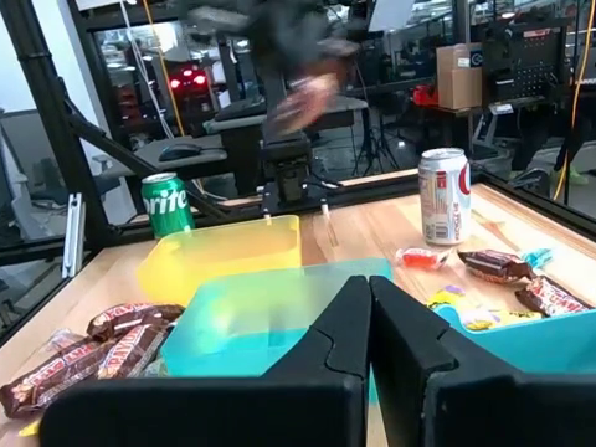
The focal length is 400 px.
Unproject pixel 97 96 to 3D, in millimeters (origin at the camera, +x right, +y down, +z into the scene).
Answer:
(-1663, -1064, 3490)

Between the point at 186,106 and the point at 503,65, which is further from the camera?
the point at 186,106

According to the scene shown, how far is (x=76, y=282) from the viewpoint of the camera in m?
0.65

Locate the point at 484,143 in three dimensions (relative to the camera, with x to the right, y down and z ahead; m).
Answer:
(1.603, -0.687, 3.299)

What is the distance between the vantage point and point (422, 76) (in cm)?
343.8

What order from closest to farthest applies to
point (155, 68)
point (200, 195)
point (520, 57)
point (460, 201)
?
point (460, 201) < point (200, 195) < point (520, 57) < point (155, 68)

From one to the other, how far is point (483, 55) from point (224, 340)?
230.8 centimetres

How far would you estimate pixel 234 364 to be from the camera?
0.38 metres

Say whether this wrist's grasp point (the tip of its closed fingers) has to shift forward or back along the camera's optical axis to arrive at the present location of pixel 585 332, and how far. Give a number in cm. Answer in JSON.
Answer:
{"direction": "forward", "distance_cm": 17.1}

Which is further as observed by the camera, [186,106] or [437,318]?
[186,106]

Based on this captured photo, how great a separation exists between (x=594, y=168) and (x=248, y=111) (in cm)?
316.3

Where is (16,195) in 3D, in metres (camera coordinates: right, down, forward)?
(-1.252, -0.125, 1.901)

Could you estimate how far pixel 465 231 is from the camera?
0.53m

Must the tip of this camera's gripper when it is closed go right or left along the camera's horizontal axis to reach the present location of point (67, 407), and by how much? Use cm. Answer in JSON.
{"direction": "left", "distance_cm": 4.0}

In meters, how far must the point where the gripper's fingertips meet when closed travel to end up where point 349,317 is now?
0.03

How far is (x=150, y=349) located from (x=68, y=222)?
43.4 centimetres

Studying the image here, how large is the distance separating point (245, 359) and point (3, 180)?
1.96 metres

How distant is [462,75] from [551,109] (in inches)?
26.81

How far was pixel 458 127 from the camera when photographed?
2705mm

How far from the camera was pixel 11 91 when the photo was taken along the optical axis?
3.00 m

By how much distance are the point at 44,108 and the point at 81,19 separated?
11.105ft

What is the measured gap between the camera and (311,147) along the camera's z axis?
2.411ft

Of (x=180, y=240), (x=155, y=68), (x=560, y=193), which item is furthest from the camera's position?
(x=155, y=68)

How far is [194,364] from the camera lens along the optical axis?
13.51 inches

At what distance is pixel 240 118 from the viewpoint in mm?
1164

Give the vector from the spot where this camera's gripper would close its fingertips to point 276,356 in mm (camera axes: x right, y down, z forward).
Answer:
(-40, 107, 271)

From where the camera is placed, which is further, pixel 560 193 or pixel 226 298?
pixel 560 193
